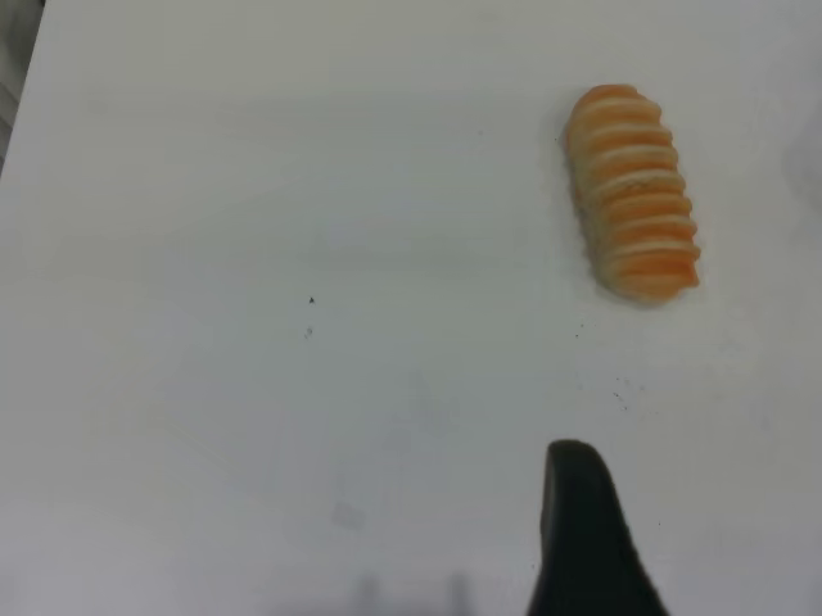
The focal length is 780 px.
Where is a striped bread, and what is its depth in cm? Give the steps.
Location: (633, 193)
Edges: (575, 208), (683, 180)
Apparent size = sqrt((683 - 575)^2 + (208 - 180)^2) = 112 px
Physical size ≈ 6.7 cm
Depth = focal length * physical size / apparent size = 780 * 6.7 / 112 = 46.7 cm
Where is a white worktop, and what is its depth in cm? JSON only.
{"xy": [257, 257], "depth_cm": 49.4}
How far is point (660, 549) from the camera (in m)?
0.435
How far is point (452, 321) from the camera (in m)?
0.482
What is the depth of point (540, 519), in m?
0.100
